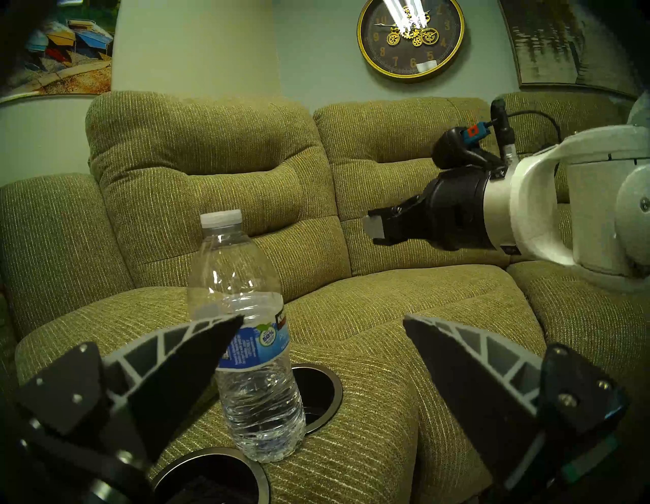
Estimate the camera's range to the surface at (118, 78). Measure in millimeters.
Maybe 736 millimeters.
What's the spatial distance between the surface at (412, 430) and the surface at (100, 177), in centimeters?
roughly 80.7 centimeters
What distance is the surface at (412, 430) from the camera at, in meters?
Roughly 0.235 meters from the viewpoint.
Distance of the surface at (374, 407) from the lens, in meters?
Maybe 0.229 meters.
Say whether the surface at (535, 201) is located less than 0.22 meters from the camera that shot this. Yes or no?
yes
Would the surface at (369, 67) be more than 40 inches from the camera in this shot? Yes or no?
yes
